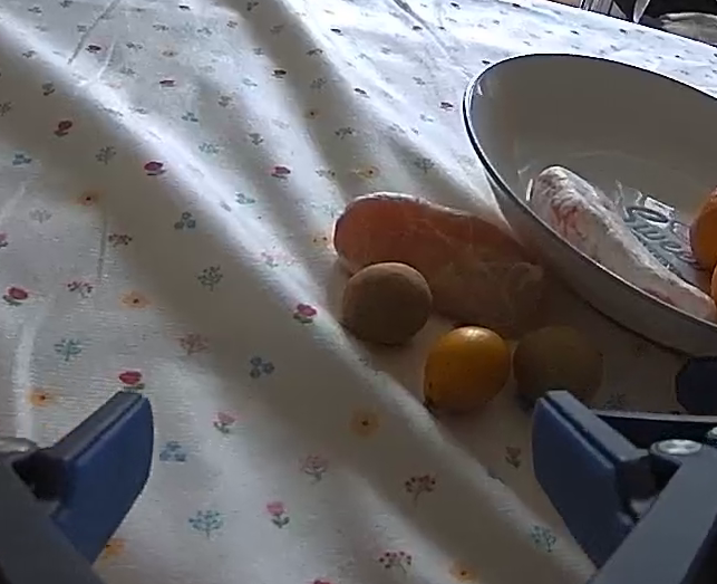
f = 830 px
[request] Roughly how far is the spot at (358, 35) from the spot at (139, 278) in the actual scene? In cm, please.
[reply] 23.5
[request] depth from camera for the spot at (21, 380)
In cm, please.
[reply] 21.2
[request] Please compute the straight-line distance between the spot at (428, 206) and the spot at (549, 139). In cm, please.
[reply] 10.3
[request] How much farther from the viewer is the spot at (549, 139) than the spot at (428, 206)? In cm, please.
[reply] 7.4
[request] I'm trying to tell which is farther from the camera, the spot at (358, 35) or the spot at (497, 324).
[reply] spot at (358, 35)
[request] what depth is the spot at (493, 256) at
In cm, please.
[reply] 27.7
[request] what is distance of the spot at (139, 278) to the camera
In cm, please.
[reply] 25.4
